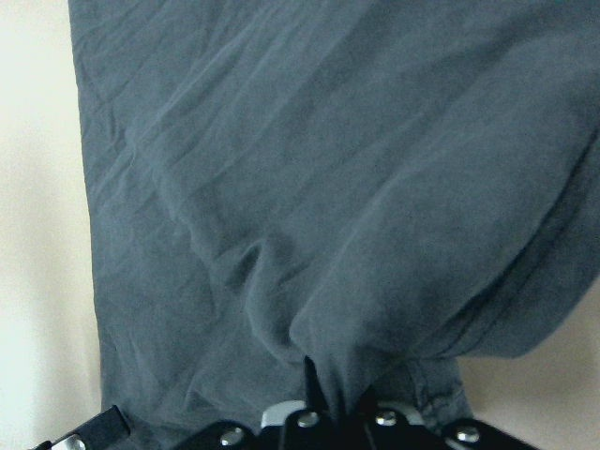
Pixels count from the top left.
Query: camera distance: pixel (x=580, y=352) less than pixel (x=37, y=400)?
Result: Yes.
Query: Please report the distance between the lens and pixel (x=436, y=57). I need it in cm.
Result: 19.9
Query: how far away is pixel (x=441, y=30) from the camera in this shot
I need it in cm.
Result: 19.8
Query: whether pixel (x=439, y=163) is farther from the viewer than pixel (x=331, y=88)
Result: No.
Query: What's the range from the camera to pixel (x=344, y=295)? I need it in cm.
Result: 16.7
Query: If you stretched a string from pixel (x=441, y=30) straight to pixel (x=331, y=88), how long would it be? I need it in cm.
Result: 5.8
